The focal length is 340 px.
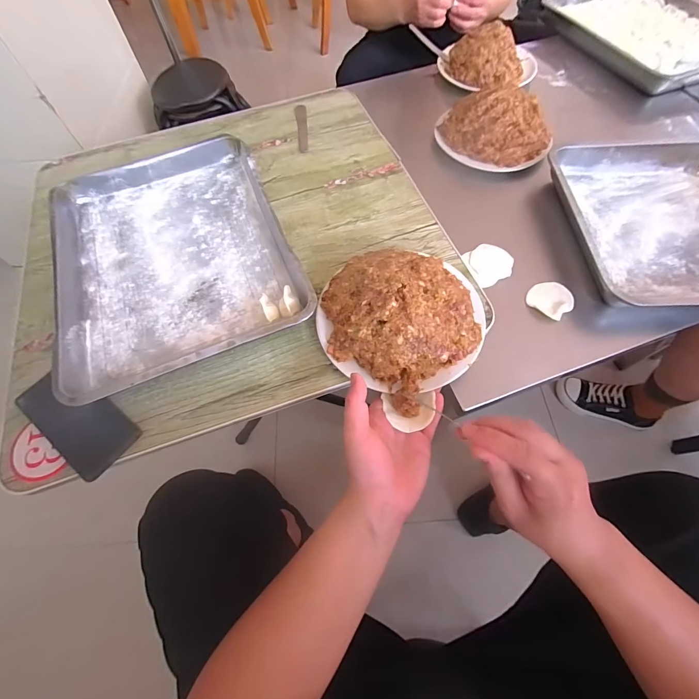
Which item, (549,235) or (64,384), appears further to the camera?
(549,235)

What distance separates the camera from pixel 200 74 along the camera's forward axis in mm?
1336

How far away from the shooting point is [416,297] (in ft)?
1.34

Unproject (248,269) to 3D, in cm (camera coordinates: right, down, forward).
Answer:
(-15.6, -12.4, 52.7)

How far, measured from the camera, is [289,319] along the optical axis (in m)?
0.43

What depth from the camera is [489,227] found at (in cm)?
67.6

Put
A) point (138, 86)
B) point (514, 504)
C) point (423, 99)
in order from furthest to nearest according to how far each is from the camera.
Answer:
point (423, 99)
point (138, 86)
point (514, 504)

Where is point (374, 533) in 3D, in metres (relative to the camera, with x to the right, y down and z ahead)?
(0.023, 0.176, 0.326)

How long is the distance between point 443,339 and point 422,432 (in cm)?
11.1

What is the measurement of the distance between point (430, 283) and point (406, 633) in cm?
78.7

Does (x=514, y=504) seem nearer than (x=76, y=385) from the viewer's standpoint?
Yes

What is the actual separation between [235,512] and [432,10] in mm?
1233

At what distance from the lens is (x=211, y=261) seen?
0.54 meters

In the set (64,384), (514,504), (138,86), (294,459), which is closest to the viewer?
(514,504)

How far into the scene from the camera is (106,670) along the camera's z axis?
1100mm

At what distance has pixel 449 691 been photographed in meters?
0.43

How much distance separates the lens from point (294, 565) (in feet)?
1.10

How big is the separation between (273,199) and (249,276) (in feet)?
0.56

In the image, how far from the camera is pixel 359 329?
40.8cm

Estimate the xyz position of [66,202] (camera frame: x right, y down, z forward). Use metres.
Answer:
(-0.479, -0.249, 0.577)

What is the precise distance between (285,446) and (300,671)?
70.9 cm

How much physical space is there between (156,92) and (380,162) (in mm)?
1174

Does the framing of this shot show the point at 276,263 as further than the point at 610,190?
No
